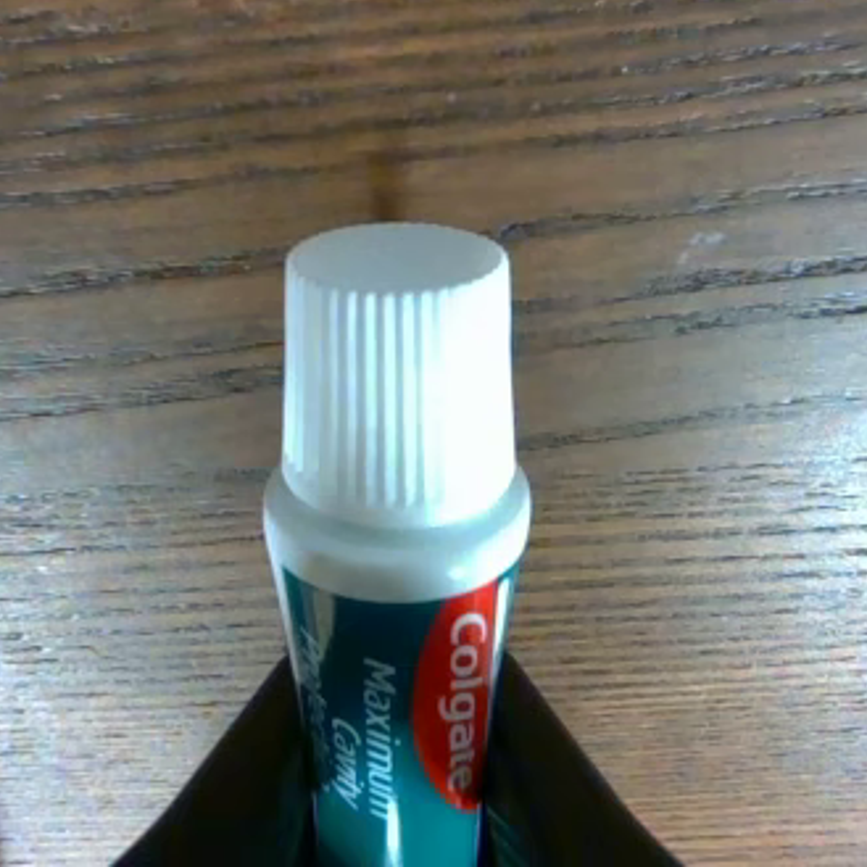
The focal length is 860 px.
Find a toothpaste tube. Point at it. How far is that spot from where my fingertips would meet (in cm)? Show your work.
Where the fingertips would meet: at (396, 696), depth ≈ 9.5 cm
Toothpaste tube: at (399, 496), depth ≈ 6.0 cm
Forward = object depth - fingertip depth = 6.0 - 9.5 = -3.5 cm
Right of the fingertips ≈ 0.1 cm
Down from the fingertips ≈ -2.7 cm
Straight-line distance = √(forward² + right² + down²) = √((-3.5)² + 0.1² + (-2.7)²) = 4.4 cm
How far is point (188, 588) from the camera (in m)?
0.090
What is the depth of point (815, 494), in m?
0.085
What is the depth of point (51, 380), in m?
0.079
